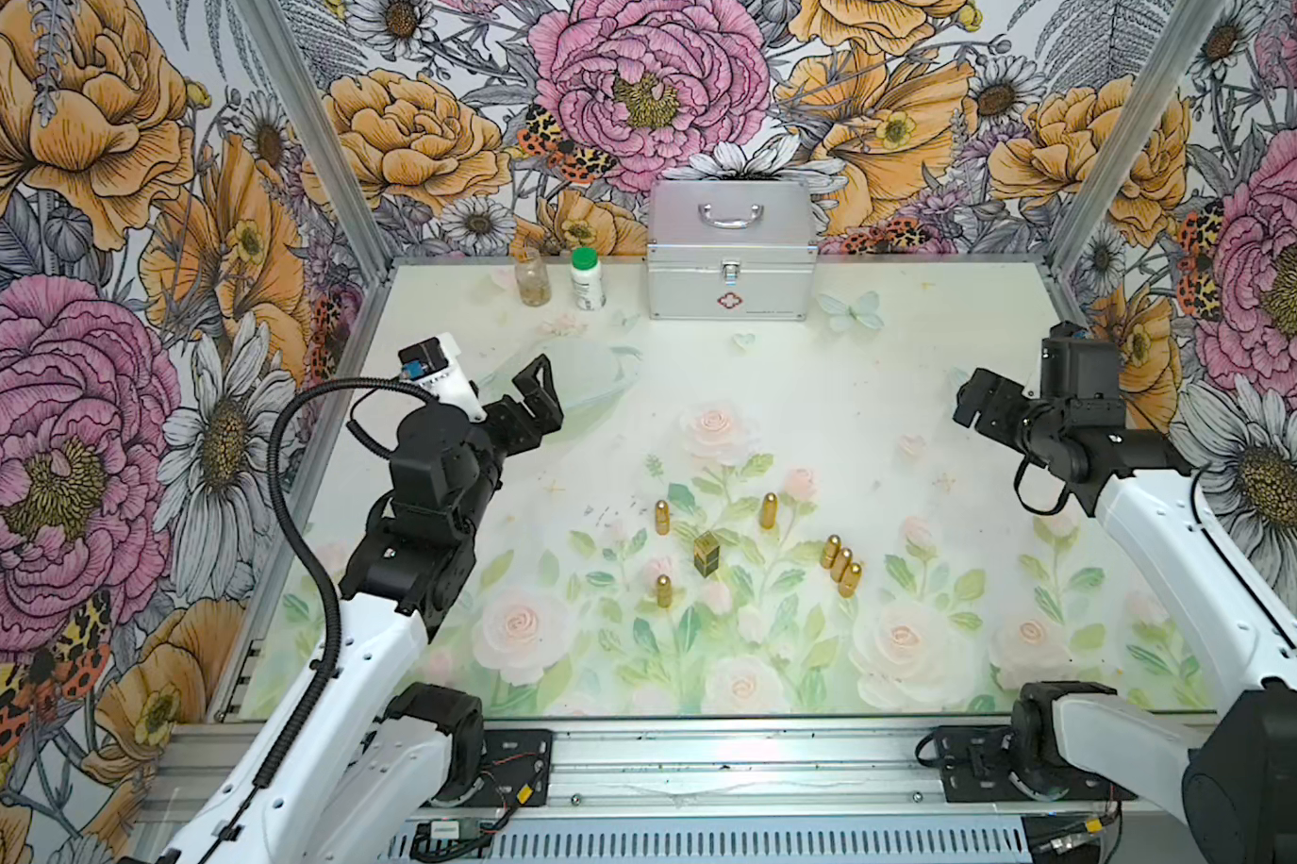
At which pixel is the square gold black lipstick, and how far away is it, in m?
(705, 549), 0.840 m
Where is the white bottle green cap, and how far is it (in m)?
(586, 273), 1.118 m
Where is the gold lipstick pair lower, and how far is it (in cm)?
(846, 575), 84.7 cm
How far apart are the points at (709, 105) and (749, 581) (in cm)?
66.3
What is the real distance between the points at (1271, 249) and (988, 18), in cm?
44.1
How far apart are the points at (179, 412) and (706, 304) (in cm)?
68.8
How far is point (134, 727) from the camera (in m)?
0.72
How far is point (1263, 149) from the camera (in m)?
0.84
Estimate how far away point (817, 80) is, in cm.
101.8
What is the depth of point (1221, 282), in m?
0.91
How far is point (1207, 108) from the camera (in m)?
0.93
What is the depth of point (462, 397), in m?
0.68
